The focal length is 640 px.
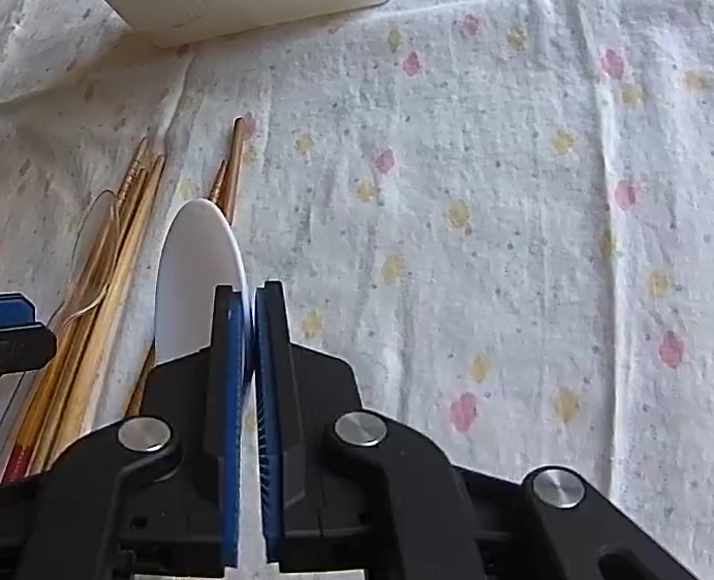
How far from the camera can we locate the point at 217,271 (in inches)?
4.98

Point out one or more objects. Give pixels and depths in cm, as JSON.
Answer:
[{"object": "white spoon", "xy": [196, 275], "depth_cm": 13.0}, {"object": "chopsticks", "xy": [98, 301], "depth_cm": 23.9}]

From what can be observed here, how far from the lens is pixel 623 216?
179mm

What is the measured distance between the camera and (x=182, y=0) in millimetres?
254

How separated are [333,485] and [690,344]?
0.402 feet

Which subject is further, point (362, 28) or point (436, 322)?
point (362, 28)

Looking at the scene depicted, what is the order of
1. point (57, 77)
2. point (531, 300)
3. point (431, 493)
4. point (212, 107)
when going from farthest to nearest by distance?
point (57, 77) → point (212, 107) → point (531, 300) → point (431, 493)

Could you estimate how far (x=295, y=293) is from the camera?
0.21 m

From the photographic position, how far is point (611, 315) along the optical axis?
0.17 meters

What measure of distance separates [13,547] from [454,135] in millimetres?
185

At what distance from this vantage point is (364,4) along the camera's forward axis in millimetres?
248

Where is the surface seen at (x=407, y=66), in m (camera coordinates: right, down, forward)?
(0.020, -0.082, 0.227)

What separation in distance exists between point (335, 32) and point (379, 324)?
0.12m

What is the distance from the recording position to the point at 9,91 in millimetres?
344

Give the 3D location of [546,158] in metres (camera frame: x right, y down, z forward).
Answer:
(0.061, -0.039, 0.196)

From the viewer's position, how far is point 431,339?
0.623 ft

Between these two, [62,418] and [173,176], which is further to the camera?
[173,176]

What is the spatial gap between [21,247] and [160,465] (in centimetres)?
24.7
